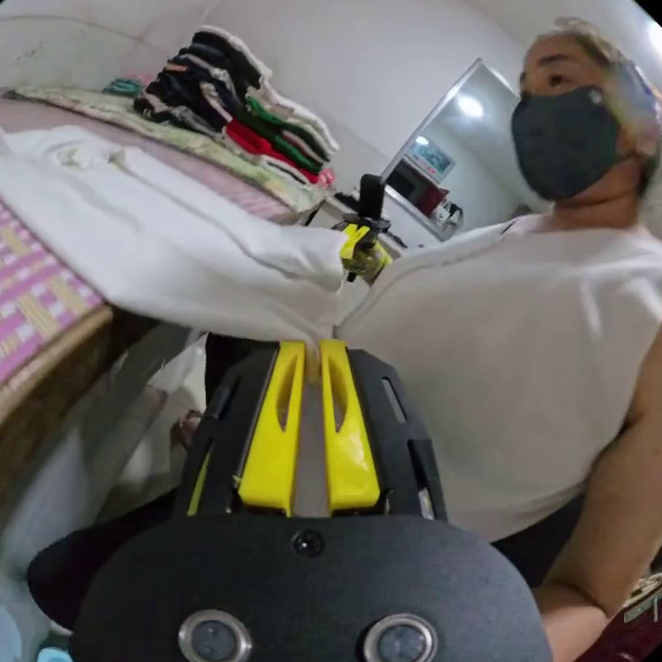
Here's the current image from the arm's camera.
| additional distance the point at (423, 164) beyond the point at (280, 111) | 2.3m |
| line length the point at (114, 171) to the point at (365, 433) | 0.5m |
| closer: the point at (359, 123) or the point at (425, 162) | the point at (359, 123) |
| sensor-to-point at (444, 210) distance | 3.1m |
| the point at (444, 210) → the point at (359, 123) length | 2.1m |
| the point at (114, 171) distance from lens | 0.3m |
| the point at (280, 111) distance from the point at (423, 164) | 3.1m |
